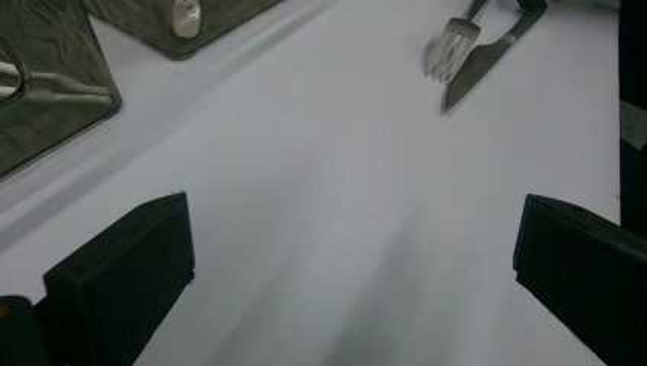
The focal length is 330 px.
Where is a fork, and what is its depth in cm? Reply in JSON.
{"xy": [447, 55], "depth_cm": 23.1}
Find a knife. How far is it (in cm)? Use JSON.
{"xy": [486, 55], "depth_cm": 25.7}
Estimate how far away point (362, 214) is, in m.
0.161
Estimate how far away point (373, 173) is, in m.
0.176
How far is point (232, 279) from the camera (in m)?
0.134
